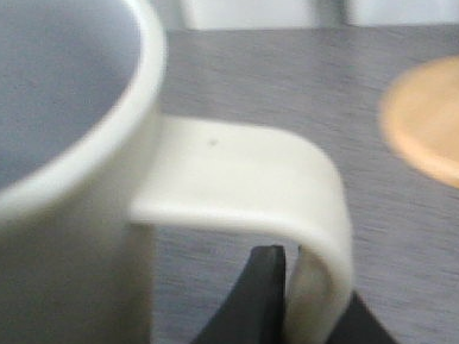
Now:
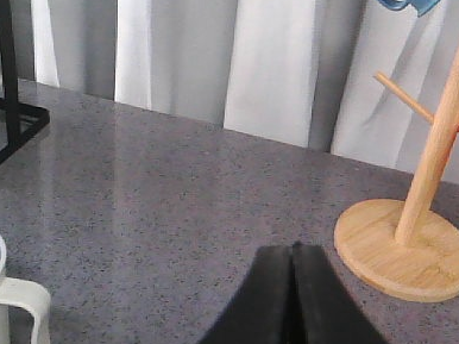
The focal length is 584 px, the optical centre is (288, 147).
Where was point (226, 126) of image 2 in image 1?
[194, 26]
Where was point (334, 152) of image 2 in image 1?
[355, 23]
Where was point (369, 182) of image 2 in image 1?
[420, 47]
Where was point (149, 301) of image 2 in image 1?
hidden
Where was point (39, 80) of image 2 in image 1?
out of view
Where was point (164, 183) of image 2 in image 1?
hidden
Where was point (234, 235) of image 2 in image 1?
hidden
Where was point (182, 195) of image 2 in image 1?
hidden
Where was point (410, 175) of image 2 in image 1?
out of view
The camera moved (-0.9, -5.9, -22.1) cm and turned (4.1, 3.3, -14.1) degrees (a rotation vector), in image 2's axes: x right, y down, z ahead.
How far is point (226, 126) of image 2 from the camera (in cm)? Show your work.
Match in image 1: (194, 26)
Lens distortion: small
Without the rotation = (194, 26) rotated by (-4.1, -3.3, 14.1) degrees = (188, 45)
Shift in y = 45 − 126 = -81 px
Pixels from centre = 45 − 147 = -102 px
Depth = (focal length × move down − pixels from centre × move ahead) / shift = (584 × (-5.9) − (-102) × (-22.1)) / (-81) = (-3445.6 − 2254.2) / (-81) = -5699.8 / (-81) = 70.4 cm
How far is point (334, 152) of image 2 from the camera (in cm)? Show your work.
Match in image 1: (355, 23)
Lens distortion: small
Without the rotation = (355, 23) rotated by (-4.1, -3.3, 14.1) degrees = (343, 82)
Shift in y = 82 − 152 = -70 px
Pixels from centre = 82 − 147 = -65 px
Depth = (focal length × move down − pixels from centre × move ahead) / shift = (584 × (-5.9) − (-65) × (-22.1)) / (-70) = (-3445.6 − 1436.5) / (-70) = -4882.1 / (-70) = 69.7 cm
